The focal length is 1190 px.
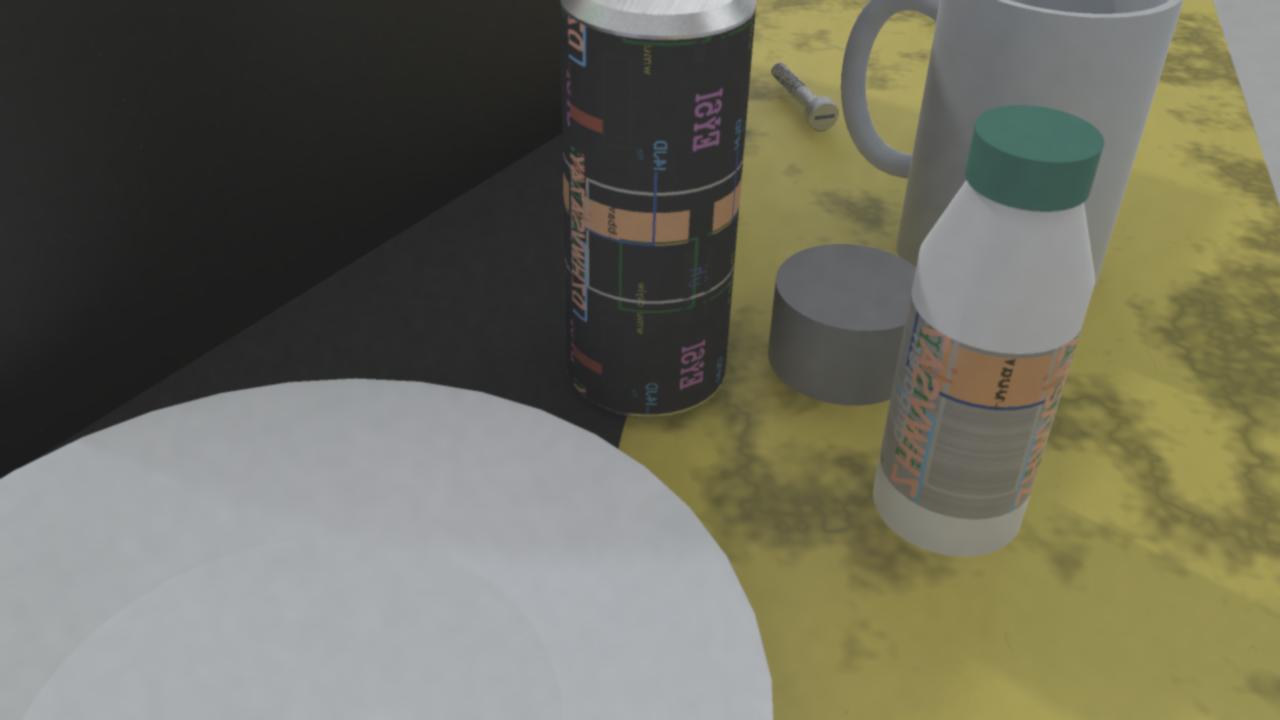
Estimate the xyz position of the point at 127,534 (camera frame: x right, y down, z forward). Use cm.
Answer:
(-14.0, 4.8, 32.3)

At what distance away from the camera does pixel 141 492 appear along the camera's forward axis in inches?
13.01

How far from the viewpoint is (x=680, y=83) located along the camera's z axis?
1.013 ft

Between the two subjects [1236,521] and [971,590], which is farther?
[1236,521]

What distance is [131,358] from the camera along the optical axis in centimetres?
37.8

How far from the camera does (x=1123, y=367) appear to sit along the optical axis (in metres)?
0.412

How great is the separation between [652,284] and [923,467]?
0.093 m

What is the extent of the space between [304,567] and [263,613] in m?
0.018

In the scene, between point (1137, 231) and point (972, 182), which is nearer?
point (972, 182)

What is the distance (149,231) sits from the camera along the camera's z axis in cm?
36.7

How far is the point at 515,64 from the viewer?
0.493 meters

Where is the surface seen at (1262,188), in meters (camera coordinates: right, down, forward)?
(0.271, -0.075, 0.517)

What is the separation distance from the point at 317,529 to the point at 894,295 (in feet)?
0.642

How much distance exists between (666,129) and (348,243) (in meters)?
0.175

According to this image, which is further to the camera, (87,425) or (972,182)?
(87,425)

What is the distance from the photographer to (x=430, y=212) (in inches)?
18.91

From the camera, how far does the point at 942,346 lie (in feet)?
0.995
